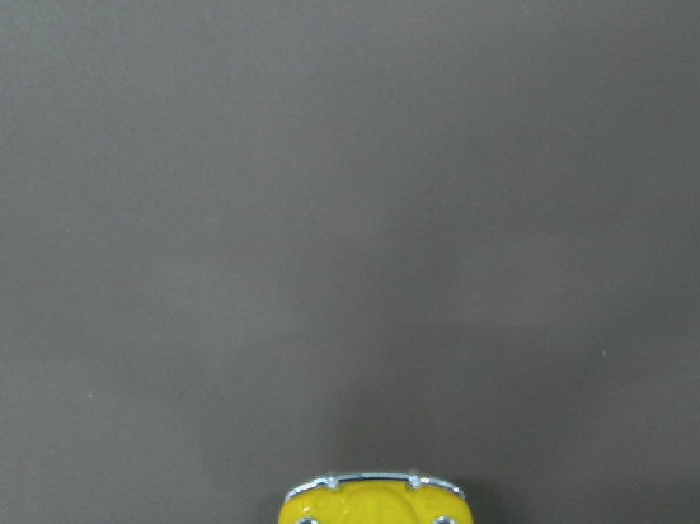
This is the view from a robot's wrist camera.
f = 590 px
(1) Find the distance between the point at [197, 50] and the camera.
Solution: 17 centimeters
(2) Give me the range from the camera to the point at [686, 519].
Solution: 18 centimeters
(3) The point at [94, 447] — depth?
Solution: 17 centimeters
